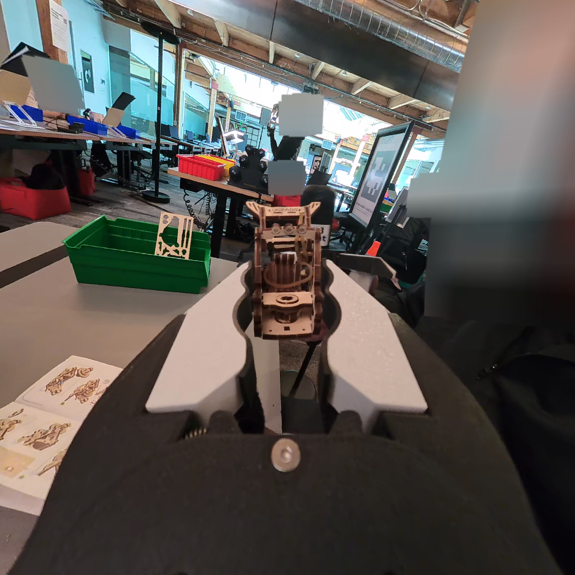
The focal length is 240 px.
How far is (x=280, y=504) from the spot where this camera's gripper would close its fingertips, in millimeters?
122

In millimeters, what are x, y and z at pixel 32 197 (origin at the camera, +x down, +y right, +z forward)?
(-771, -2174, 2059)

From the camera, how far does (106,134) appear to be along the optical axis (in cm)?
275.7

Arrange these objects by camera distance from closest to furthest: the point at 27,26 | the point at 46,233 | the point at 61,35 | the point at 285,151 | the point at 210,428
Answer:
the point at 210,428
the point at 46,233
the point at 285,151
the point at 61,35
the point at 27,26

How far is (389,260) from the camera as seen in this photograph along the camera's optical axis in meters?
2.066

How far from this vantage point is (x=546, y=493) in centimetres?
19.9

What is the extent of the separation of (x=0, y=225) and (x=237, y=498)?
9.818ft

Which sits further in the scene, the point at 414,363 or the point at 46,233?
the point at 46,233

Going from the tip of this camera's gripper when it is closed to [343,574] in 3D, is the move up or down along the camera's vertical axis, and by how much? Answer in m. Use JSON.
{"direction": "down", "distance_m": 0.058}

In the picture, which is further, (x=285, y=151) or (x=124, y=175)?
(x=124, y=175)

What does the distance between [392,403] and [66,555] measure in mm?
68

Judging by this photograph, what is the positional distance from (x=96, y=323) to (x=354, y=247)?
0.771 meters

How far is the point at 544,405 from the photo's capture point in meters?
0.222

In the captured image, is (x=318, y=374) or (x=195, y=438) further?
(x=318, y=374)

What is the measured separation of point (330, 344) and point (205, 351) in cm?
4.0

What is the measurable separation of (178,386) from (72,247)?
61.3 cm

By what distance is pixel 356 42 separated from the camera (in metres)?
3.316

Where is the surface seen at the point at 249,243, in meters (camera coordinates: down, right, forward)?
(-0.558, -0.486, 3.046)

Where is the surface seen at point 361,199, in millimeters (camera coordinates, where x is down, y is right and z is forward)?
(-322, 272, 882)

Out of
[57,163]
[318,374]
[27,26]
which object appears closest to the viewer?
[318,374]

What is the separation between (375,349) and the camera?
0.254 ft

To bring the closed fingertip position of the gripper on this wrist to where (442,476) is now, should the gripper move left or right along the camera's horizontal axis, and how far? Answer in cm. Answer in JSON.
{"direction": "right", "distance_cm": 3.0}

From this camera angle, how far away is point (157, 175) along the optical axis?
3.609 metres

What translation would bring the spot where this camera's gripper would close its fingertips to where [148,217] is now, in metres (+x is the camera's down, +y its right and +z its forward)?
(-0.824, -1.677, 2.756)

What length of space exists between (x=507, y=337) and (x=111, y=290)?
72.1cm

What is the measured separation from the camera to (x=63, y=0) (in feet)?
14.138

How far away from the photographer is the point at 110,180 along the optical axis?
376.4cm
